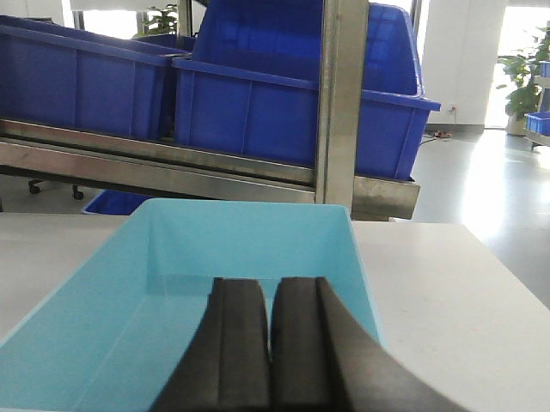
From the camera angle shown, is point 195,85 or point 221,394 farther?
point 195,85

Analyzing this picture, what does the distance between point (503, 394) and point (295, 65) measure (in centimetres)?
72.2

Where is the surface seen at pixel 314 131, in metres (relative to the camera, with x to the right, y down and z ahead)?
(0.070, -0.104, 0.723)

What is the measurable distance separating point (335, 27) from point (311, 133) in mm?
183

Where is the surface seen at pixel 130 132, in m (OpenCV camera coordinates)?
(-0.252, -0.105, 0.746)

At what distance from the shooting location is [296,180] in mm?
724

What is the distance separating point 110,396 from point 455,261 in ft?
1.487

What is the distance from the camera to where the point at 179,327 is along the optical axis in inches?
16.96

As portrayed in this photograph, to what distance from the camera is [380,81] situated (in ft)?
3.033

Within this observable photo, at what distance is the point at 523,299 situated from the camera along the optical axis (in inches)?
19.64

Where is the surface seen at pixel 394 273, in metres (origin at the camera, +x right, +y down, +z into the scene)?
(0.156, 0.106, 0.553)

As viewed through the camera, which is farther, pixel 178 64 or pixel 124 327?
pixel 178 64

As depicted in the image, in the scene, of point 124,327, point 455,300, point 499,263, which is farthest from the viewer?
point 499,263

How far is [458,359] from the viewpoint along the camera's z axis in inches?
16.23

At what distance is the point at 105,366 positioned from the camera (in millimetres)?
380

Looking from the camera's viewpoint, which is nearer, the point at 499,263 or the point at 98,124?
the point at 499,263

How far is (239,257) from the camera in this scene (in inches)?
20.00

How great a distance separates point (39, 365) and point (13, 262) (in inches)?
12.15

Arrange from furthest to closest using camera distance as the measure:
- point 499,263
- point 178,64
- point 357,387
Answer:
point 178,64 → point 499,263 → point 357,387

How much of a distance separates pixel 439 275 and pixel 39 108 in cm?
69.4

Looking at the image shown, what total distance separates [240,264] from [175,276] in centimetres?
8.0

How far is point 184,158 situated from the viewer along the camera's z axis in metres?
0.742

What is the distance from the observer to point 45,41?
0.708 meters
